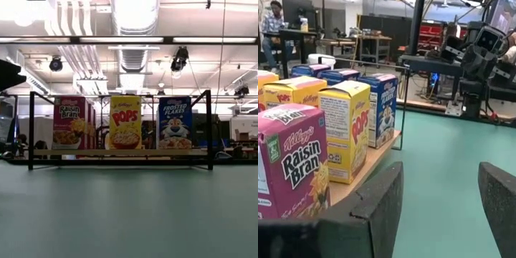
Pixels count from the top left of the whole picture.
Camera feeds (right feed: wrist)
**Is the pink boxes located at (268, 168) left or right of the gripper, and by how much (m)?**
left: 0.113 meters

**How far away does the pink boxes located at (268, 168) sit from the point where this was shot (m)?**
0.156 meters

